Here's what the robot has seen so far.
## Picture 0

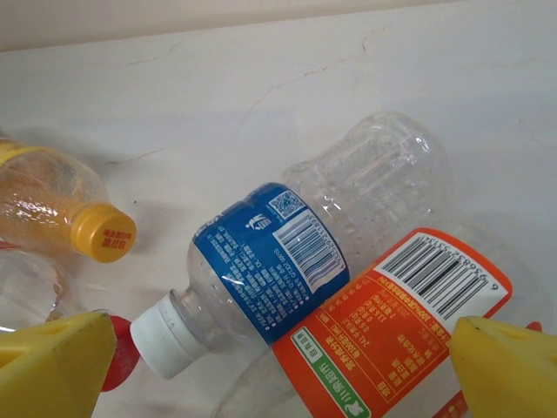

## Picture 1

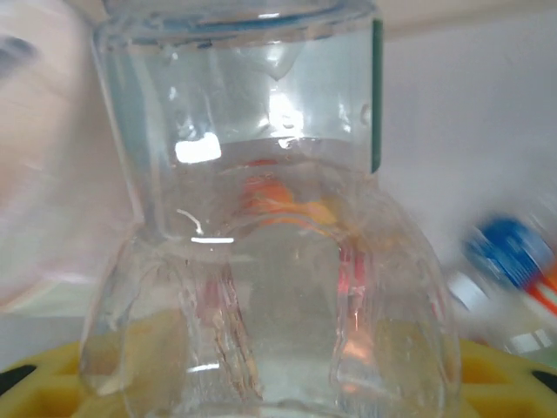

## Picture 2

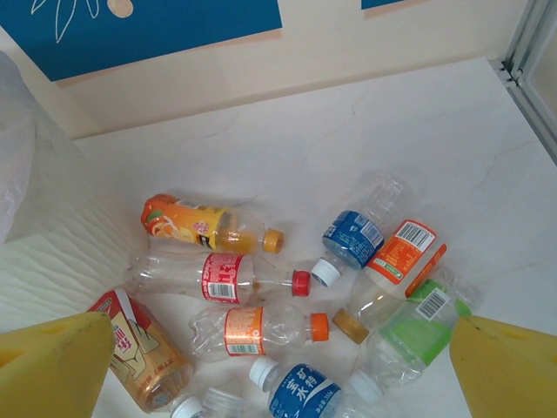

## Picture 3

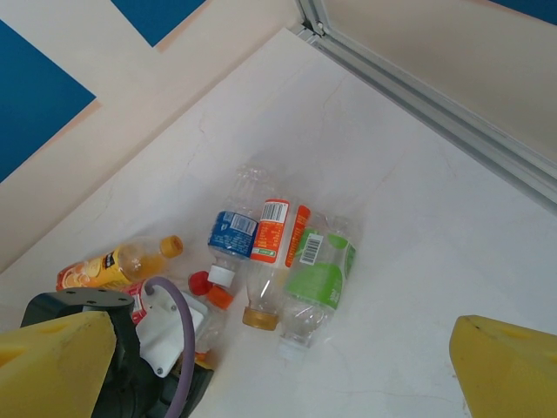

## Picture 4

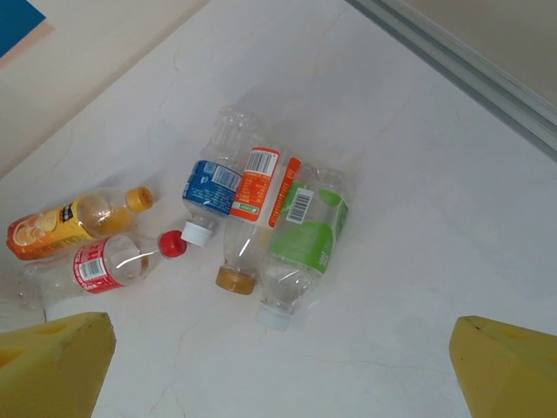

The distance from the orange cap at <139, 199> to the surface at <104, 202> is two inches.
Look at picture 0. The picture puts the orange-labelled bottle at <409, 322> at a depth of four inches.
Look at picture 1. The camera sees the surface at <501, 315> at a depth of thirteen inches.
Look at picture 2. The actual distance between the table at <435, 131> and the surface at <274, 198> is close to eleven inches.
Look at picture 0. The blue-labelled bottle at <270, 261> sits five inches from the camera.
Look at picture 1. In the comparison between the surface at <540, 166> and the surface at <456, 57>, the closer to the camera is the surface at <540, 166>.
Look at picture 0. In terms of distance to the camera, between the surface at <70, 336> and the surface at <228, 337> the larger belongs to the surface at <228, 337>.
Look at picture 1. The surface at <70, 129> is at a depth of seventeen inches.
